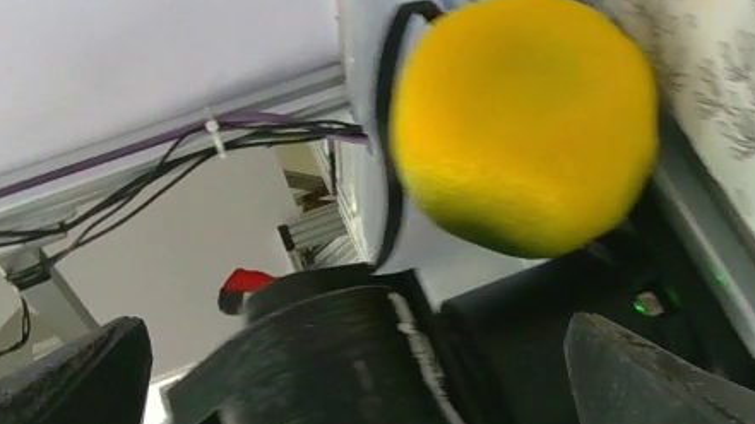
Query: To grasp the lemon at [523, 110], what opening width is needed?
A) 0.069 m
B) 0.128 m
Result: A
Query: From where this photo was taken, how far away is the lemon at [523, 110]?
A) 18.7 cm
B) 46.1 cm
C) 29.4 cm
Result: A
